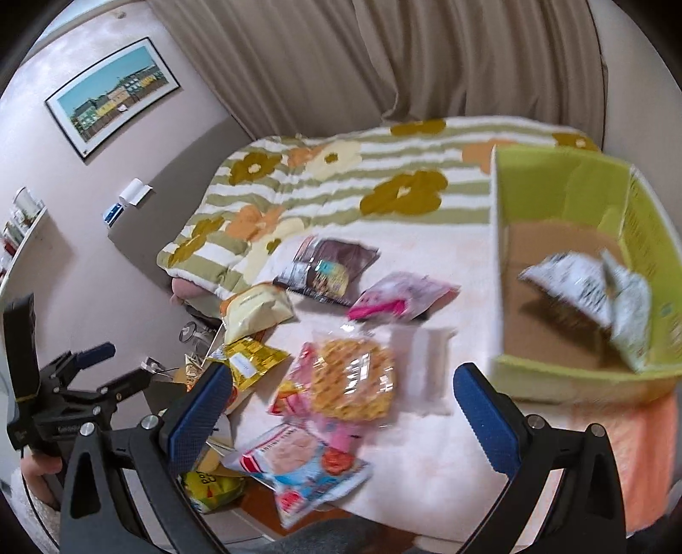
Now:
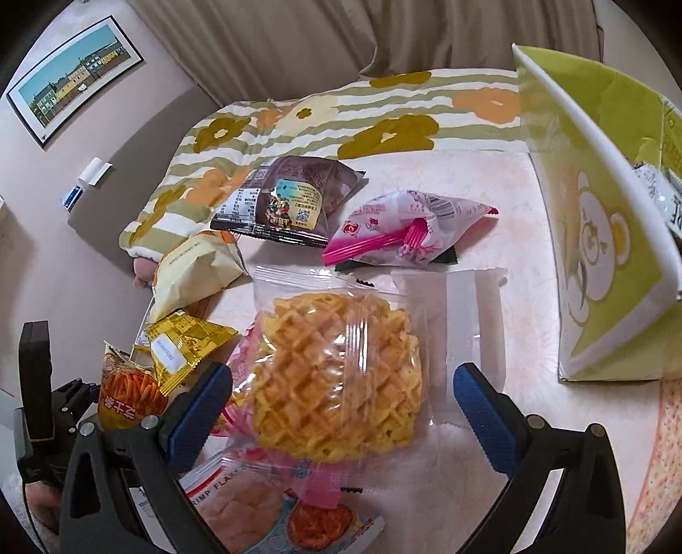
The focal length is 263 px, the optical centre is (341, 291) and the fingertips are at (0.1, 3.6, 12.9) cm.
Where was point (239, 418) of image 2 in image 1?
[295, 402]
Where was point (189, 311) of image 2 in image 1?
[254, 338]
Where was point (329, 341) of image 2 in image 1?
[349, 363]
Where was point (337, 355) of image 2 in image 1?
[352, 369]
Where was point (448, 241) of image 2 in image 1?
[420, 309]
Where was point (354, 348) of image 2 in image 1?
[361, 366]
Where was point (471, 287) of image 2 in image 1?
[427, 339]
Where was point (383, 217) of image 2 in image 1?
[382, 296]
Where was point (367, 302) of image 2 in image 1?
[369, 345]
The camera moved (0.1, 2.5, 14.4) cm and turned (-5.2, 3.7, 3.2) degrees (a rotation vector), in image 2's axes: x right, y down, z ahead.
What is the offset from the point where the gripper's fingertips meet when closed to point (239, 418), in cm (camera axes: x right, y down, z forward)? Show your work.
In image 1: (295, 402)
Lens distortion: too large to triangulate
Estimated depth ~ 13.1 cm
Right of the camera ~ -5.9 cm
Down from the camera ~ 7.4 cm
Offset = (right, down, depth) - fingertips = (-5.9, 7.4, 13.1) - (0.1, 3.6, 12.9) = (-6.0, 3.8, 0.2) cm
Would the fingertips close on that exact spot? no
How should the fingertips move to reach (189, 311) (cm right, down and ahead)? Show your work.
In image 1: (254, 338)
Lens distortion: too large to triangulate
Estimated depth ~ 25.1 cm
Right of the camera ~ -16.6 cm
Down from the camera ~ 2.2 cm
Offset = (right, down, depth) - fingertips = (-16.6, 2.2, 25.1) - (0.1, 3.6, 12.9) = (-16.7, -1.4, 12.2) cm
Would the fingertips close on that exact spot? no
